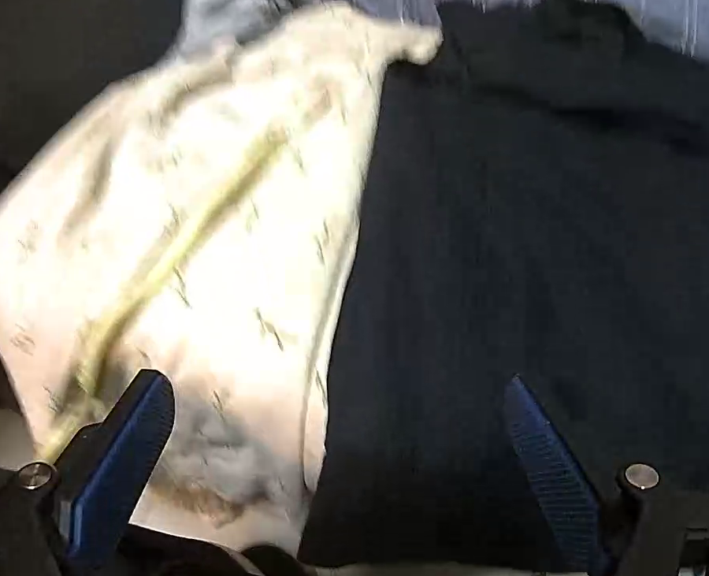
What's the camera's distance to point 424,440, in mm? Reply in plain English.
The camera is separated from point 424,440 by 217 mm.
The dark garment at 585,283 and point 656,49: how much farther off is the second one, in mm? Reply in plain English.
Taking the dark garment at 585,283 as the reference, point 656,49 is farther away by 238 mm.
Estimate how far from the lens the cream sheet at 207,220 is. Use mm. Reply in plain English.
From where the picture was taken, the cream sheet at 207,220 is about 271 mm away.
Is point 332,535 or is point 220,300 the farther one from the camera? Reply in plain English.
Of point 332,535 and point 220,300, the one farther from the camera is point 220,300.
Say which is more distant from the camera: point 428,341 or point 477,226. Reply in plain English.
Between point 428,341 and point 477,226, the object deeper in the scene is point 477,226.
